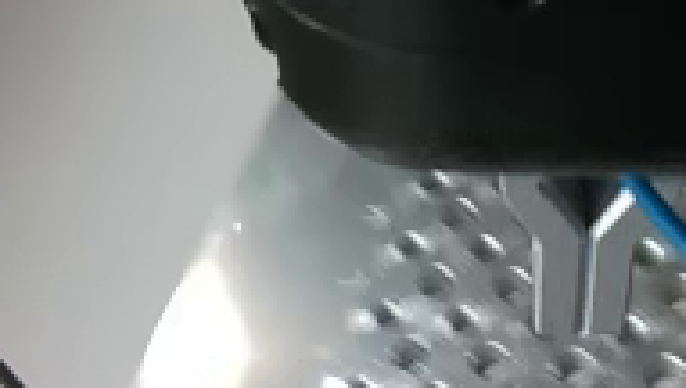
> What's the z-distance of the surface at (210, 357) from the camera (millimetres)?
Around 278 millimetres.
> What's the z-distance of the surface at (418, 285) from the camera (millimetres)?
Around 266 millimetres.
> What's the z-distance of the surface at (368, 285) from the camera (millimetres)?
Around 273 millimetres.
> What's the z-distance of the surface at (396, 282) from the camera (millimetres)?
Around 269 millimetres.
